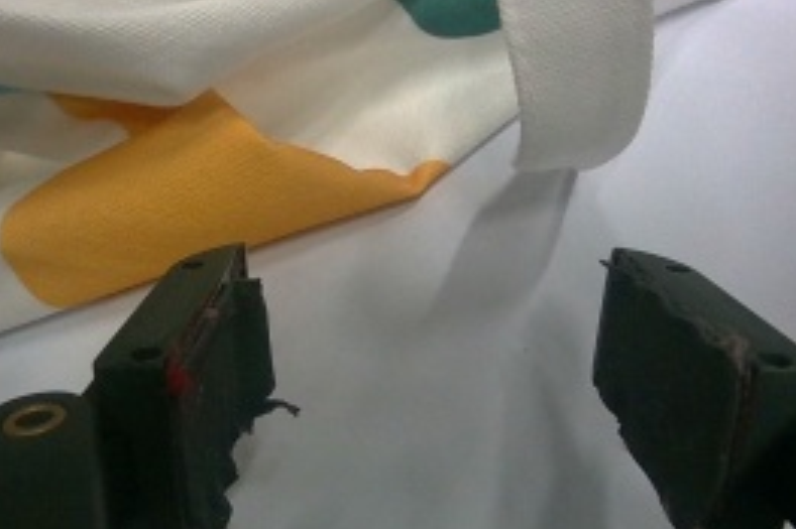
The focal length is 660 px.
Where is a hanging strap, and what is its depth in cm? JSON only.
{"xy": [573, 37], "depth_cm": 10.0}
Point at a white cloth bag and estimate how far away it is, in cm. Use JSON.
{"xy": [101, 4], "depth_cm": 11.1}
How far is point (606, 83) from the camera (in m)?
0.10
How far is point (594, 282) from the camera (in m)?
0.14
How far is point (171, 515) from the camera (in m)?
0.07
